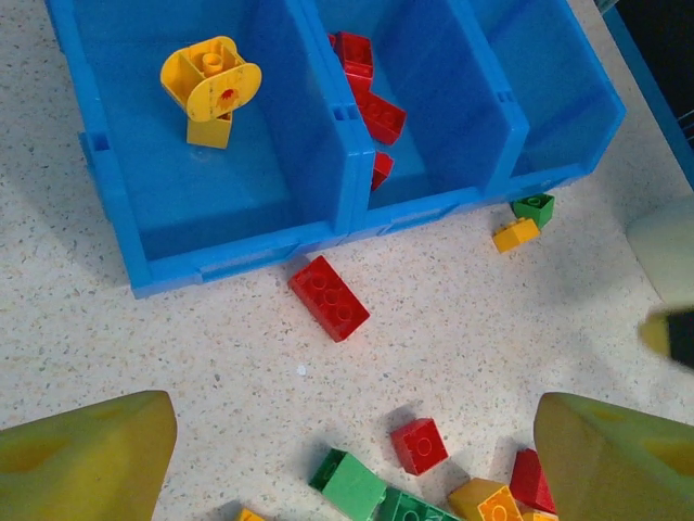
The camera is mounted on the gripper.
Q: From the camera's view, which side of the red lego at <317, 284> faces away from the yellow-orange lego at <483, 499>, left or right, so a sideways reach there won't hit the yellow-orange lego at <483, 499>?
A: left
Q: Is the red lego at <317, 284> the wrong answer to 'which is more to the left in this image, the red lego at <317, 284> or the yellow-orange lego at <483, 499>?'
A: no
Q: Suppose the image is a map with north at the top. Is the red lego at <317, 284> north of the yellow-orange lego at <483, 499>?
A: yes
